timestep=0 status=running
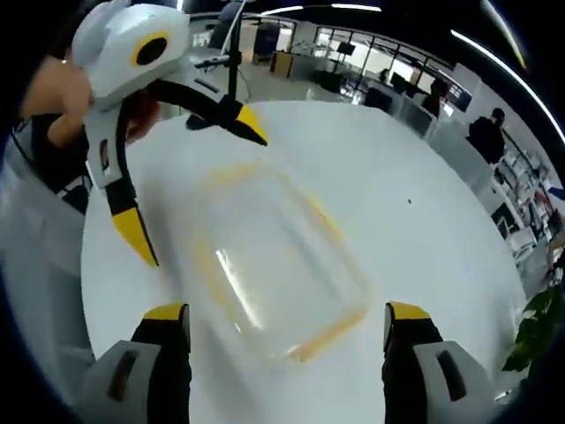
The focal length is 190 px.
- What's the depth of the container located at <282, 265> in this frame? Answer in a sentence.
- I'd estimate 20.9 cm.
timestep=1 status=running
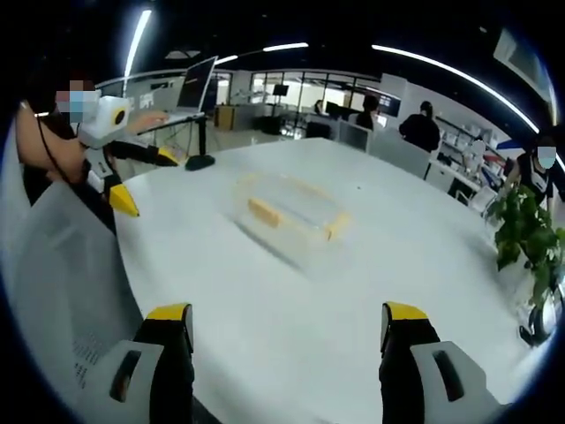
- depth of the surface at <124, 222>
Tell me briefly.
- Close to 27.4 cm.
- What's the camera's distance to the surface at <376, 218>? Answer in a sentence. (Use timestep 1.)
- I'd say 40.2 cm.
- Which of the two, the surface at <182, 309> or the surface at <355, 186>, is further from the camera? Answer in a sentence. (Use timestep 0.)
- The surface at <355, 186> is the farther one.
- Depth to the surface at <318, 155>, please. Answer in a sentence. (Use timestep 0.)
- It's 36.0 cm away.
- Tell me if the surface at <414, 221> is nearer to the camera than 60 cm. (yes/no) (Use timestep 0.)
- Yes.
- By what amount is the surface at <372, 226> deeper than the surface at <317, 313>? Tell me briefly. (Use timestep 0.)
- By about 8.8 cm.
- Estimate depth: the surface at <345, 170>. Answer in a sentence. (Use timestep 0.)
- The camera is 34.5 cm from the surface at <345, 170>.
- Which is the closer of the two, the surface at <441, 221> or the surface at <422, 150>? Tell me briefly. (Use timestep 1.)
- The surface at <441, 221>, by the look of it.
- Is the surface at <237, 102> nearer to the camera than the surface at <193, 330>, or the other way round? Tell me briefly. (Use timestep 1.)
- The surface at <193, 330>, I think.
